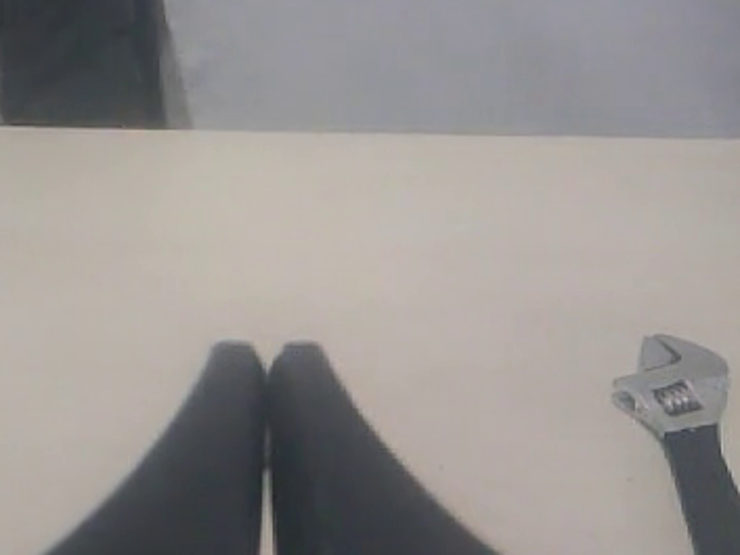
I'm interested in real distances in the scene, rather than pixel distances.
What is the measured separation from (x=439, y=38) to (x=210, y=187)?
25.5 centimetres

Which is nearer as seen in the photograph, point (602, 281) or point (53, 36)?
point (602, 281)

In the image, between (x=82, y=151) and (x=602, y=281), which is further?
(x=82, y=151)

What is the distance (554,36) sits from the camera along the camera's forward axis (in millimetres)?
719

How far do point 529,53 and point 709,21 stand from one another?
12.1 cm

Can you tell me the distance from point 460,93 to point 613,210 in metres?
0.28

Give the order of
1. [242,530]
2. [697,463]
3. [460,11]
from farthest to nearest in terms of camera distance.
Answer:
[460,11] → [697,463] → [242,530]

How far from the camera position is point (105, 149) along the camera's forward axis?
2.048 feet

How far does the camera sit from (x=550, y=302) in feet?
1.56

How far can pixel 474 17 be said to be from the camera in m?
0.73

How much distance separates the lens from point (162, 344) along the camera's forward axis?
480 mm

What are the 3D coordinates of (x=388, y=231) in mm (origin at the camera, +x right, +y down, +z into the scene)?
(10, -24, 530)

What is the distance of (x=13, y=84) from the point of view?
1251mm

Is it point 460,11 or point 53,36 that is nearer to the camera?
point 460,11

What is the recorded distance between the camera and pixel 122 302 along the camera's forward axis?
0.51 metres

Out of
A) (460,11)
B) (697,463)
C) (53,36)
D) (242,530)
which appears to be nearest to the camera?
(242,530)

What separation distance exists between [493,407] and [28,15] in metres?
0.93

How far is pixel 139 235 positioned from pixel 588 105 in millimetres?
366

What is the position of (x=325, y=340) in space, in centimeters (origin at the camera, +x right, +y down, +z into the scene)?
(-1.8, 2.6, 42.8)

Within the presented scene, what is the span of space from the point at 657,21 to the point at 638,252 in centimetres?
25.1

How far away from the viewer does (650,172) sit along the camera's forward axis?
0.56 meters

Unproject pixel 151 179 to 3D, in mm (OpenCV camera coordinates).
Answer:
(-127, -57, 593)

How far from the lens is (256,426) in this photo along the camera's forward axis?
9.6 cm
